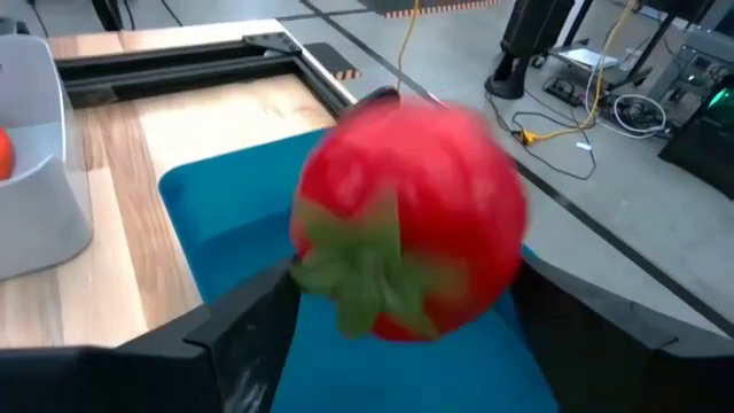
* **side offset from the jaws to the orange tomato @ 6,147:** 31 cm left
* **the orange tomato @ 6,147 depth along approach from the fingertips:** 21 cm
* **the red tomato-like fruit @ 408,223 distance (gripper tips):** 3 cm
